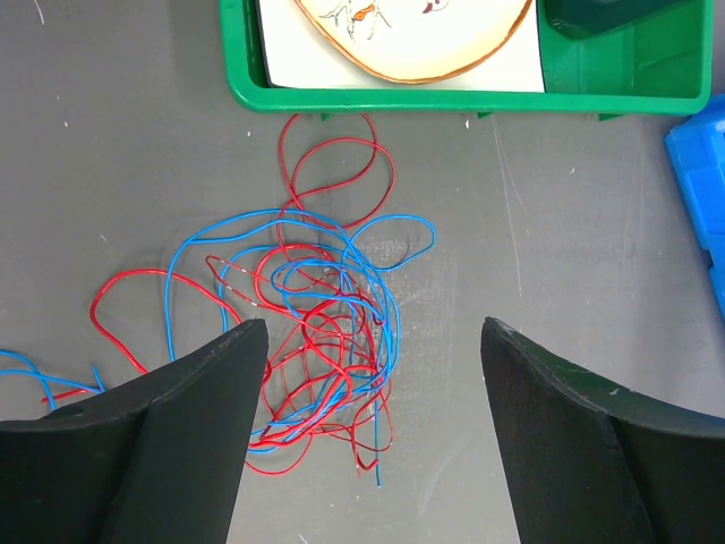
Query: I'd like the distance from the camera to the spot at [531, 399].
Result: 10.0 cm.
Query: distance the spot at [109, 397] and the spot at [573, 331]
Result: 40.6 cm.
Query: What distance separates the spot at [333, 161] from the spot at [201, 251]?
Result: 11.0 cm.
